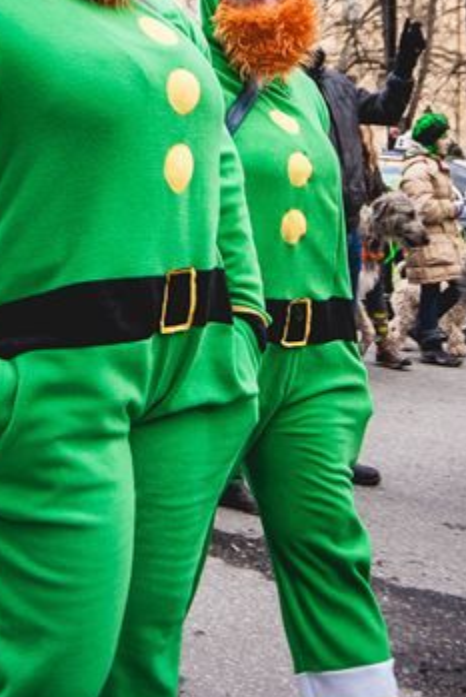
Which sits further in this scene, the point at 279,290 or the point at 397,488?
the point at 397,488

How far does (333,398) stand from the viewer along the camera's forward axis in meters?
2.51

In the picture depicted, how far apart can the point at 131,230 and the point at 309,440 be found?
2.79ft

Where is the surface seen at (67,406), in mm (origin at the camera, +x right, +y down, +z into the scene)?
(-256, 87, 1698)

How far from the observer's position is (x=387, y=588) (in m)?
4.09

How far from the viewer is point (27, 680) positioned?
1.69 meters

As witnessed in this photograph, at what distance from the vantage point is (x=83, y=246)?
1.73 meters

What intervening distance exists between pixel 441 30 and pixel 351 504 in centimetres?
5139

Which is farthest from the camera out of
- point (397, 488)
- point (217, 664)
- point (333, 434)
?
point (397, 488)

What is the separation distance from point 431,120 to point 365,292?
1.49m

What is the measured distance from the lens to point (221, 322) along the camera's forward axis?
1.94 meters

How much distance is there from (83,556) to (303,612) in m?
0.83

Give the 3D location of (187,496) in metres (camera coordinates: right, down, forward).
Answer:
(-0.08, 0.25, 1.89)

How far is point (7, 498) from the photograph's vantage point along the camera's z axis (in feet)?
5.62

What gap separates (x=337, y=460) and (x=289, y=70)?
966 millimetres

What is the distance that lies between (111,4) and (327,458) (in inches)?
43.0

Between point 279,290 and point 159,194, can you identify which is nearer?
point 159,194

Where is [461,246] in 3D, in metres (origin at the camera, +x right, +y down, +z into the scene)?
(1.87, -0.85, 8.98)

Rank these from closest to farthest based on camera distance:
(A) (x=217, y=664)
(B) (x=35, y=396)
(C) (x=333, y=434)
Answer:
(B) (x=35, y=396), (C) (x=333, y=434), (A) (x=217, y=664)

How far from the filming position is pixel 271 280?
2496 millimetres

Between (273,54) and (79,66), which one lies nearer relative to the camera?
(79,66)

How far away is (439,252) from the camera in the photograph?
8.85 metres

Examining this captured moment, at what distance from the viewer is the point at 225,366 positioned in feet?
6.30
